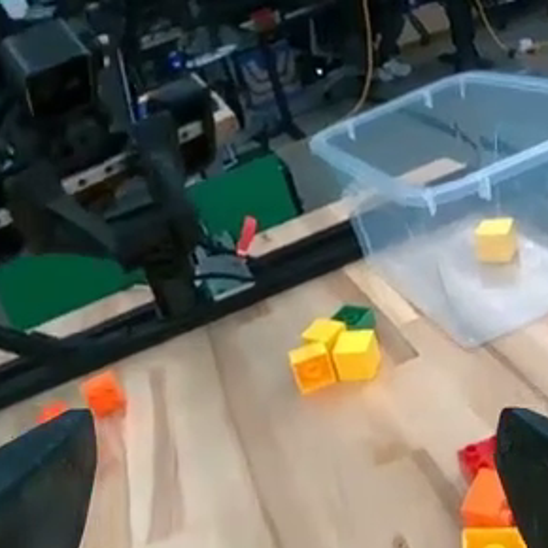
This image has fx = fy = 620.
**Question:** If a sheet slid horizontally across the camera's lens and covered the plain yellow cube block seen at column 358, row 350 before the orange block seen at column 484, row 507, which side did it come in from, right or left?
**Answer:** left

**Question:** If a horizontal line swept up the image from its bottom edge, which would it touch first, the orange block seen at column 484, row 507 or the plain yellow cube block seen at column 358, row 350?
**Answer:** the orange block

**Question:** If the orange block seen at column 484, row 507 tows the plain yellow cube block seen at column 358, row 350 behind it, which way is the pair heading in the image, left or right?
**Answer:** right

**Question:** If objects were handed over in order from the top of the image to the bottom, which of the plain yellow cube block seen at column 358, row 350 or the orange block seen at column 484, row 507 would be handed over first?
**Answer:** the plain yellow cube block

